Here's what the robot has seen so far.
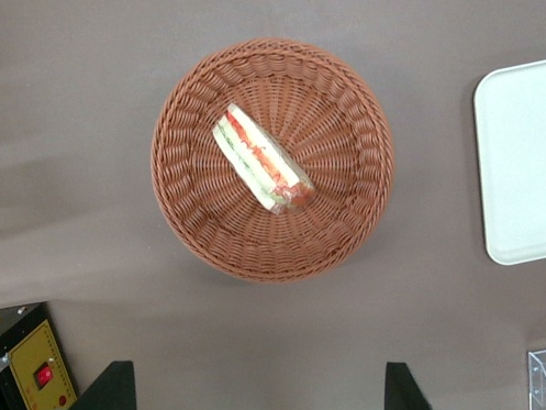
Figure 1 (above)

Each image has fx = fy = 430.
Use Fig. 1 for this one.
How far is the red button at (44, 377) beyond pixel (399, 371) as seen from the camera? The red button at (44, 377) is 45.7 centimetres farther back.
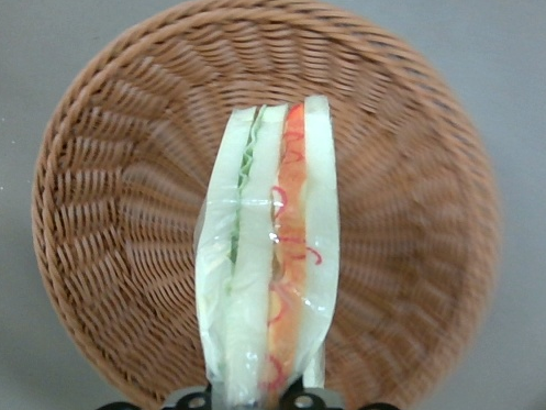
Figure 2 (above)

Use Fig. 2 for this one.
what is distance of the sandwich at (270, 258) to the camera Maybe 14.3 centimetres.
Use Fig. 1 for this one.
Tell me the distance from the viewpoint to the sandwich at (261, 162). 46.9 centimetres.
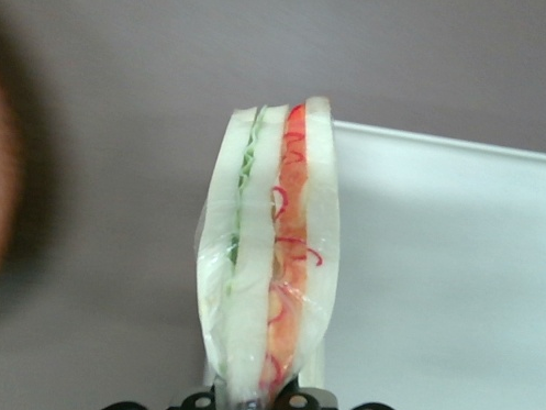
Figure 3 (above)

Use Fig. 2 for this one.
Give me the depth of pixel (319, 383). Approximately 13.1 centimetres.
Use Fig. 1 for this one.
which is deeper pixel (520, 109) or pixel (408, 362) Pixel (408, 362) sits farther back.
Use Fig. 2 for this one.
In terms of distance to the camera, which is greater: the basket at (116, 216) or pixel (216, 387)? The basket at (116, 216) is deeper.
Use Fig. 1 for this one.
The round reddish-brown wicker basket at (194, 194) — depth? I'd say 56.8 centimetres.
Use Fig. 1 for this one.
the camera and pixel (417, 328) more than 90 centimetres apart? no
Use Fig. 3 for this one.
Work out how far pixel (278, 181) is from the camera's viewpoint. Estimated at 16.9 centimetres.
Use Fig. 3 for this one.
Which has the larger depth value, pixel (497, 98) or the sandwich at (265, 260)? Probably pixel (497, 98).
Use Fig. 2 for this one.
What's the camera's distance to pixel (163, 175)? Close to 31.0 centimetres.
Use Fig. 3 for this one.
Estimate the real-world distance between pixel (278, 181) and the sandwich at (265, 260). I get 3.8 centimetres.
